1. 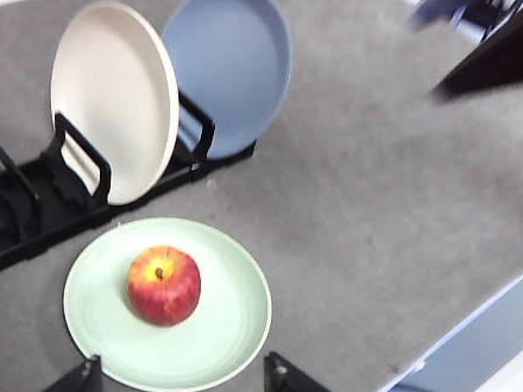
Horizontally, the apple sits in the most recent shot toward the left.
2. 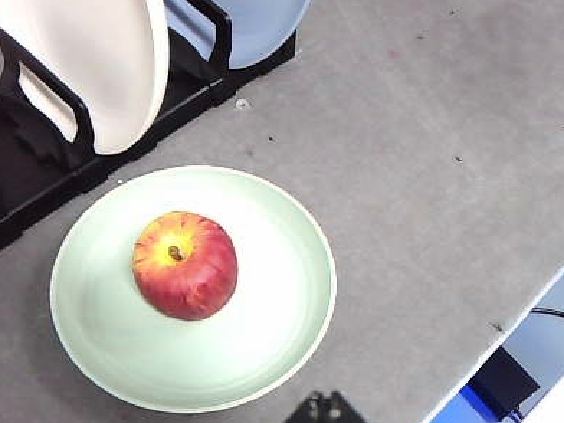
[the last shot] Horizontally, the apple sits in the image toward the left.
